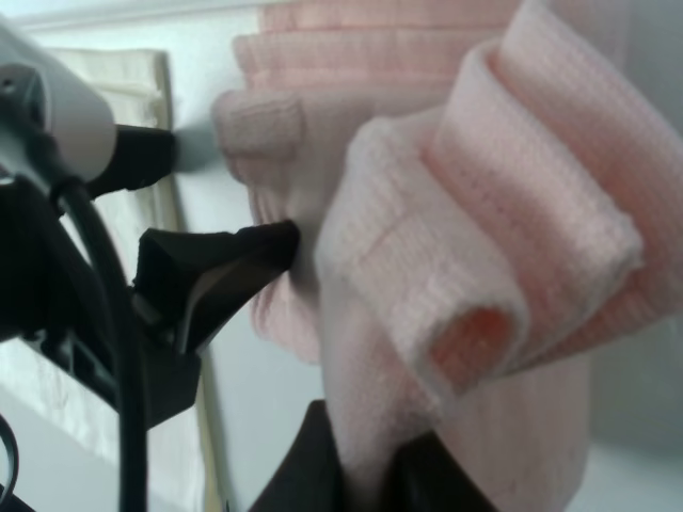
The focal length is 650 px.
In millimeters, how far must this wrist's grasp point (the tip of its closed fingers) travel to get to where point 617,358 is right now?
106

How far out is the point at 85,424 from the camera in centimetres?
42.7

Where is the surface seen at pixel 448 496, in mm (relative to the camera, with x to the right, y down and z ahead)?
(14, 32, 89)

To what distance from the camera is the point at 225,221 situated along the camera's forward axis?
11.07 inches

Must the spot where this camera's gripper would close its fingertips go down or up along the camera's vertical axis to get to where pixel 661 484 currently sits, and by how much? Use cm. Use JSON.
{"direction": "down", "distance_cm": 3.9}

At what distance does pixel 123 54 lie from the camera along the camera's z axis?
0.927 feet

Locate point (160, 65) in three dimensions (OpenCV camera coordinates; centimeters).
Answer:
(-7.6, -8.0, 27.1)

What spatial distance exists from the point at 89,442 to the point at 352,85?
33.3cm

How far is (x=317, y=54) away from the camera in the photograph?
218mm

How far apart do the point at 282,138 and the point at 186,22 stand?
2.57 inches

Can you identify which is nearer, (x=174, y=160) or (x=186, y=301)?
(x=186, y=301)

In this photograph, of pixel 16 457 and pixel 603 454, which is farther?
pixel 16 457

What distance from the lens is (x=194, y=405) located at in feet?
1.115

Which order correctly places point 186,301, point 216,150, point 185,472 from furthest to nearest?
point 185,472, point 216,150, point 186,301

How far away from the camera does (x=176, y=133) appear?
280 mm

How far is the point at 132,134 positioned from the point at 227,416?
14.9 cm

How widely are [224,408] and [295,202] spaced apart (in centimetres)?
13.5

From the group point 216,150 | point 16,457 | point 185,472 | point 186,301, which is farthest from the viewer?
point 16,457

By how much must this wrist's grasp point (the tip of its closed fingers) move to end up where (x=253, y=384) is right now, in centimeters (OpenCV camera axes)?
(-4.6, 3.0, 19.2)

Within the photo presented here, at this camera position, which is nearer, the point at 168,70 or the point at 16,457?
the point at 168,70

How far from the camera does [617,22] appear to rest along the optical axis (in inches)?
6.55

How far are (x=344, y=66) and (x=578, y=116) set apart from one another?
11.2 cm

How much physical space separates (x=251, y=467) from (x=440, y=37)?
14.4cm

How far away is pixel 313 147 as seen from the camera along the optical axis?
0.229m

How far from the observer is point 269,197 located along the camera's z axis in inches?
10.04

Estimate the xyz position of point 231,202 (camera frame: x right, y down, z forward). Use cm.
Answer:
(-4.8, -2.4, 27.4)

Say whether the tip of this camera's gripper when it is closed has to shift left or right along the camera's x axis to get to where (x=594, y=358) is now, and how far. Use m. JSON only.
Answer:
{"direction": "right", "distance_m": 0.072}
